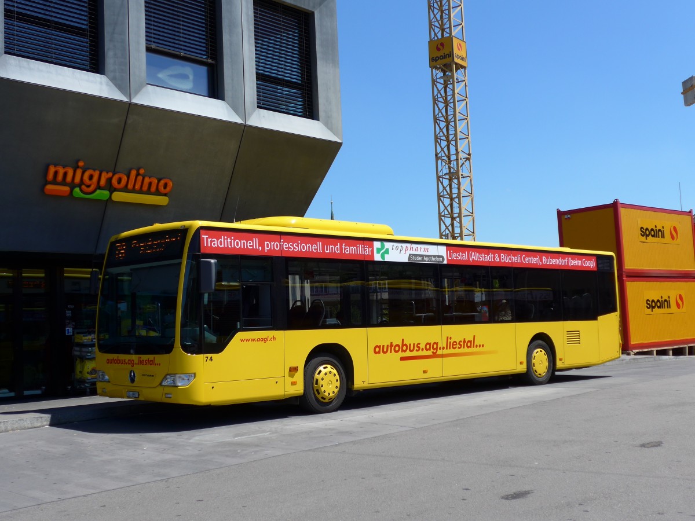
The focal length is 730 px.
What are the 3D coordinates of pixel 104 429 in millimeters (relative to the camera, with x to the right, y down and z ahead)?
(-3572, 2482, 10750)

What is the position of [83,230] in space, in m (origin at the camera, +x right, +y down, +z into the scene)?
(-5.13, -0.59, 14.23)

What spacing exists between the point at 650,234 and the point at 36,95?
17.7 meters

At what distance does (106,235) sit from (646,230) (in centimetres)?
1586

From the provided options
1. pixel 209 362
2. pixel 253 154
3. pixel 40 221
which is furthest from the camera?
pixel 253 154

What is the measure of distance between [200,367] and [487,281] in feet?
21.6

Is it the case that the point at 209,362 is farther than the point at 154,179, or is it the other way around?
the point at 154,179

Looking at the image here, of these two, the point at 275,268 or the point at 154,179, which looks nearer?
the point at 275,268

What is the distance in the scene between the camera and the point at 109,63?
44.1 ft

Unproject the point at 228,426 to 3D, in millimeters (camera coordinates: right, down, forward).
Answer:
(-1742, 2437, 10703)

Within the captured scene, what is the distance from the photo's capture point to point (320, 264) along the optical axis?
11.7 meters

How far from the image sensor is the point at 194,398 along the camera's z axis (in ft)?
32.3

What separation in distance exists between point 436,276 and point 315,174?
5.24m

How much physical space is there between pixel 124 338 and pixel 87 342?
4.03 m

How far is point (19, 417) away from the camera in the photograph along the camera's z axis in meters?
11.0

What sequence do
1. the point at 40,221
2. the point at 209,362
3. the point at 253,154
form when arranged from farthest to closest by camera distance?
the point at 253,154 > the point at 40,221 > the point at 209,362

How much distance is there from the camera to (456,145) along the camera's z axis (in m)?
62.3

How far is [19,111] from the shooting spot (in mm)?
12445

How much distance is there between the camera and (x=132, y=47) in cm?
1378

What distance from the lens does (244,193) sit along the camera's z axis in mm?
16484

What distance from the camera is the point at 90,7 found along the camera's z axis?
13.7 meters

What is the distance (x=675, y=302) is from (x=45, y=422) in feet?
62.4

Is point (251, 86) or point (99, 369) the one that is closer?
point (99, 369)
